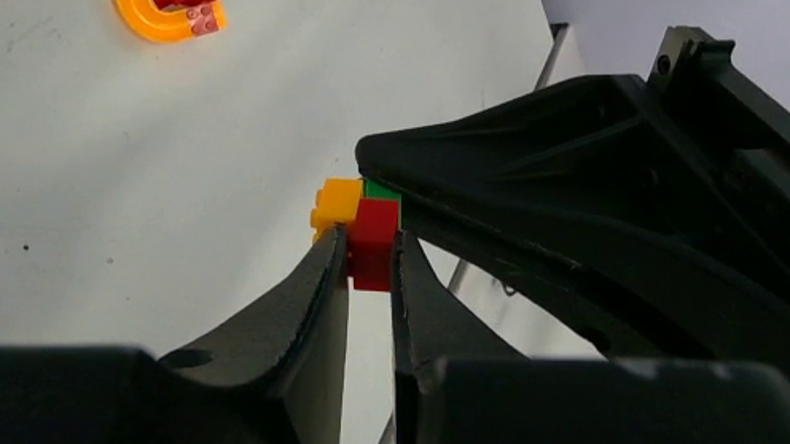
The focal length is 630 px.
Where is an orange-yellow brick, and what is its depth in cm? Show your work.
Location: (340, 196)
Edge pixels: (316, 204), (354, 215)
Size in pixels = sqrt((354 - 316)^2 + (215 - 204)^2) = 40 px
True size ≈ 1.0 cm
Depth = focal length * true size / size in pixels = 630 * 1.0 / 40 = 15.8 cm
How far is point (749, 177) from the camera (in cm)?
14.0
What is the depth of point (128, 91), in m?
0.32
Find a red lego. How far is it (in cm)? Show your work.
Location: (371, 234)
Edge pixels: (373, 199), (373, 290)
Size in pixels = 290 - 199 = 91 px
True size ≈ 2.2 cm
Depth = focal length * true size / size in pixels = 630 * 2.2 / 91 = 15.2 cm
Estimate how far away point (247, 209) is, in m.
0.38
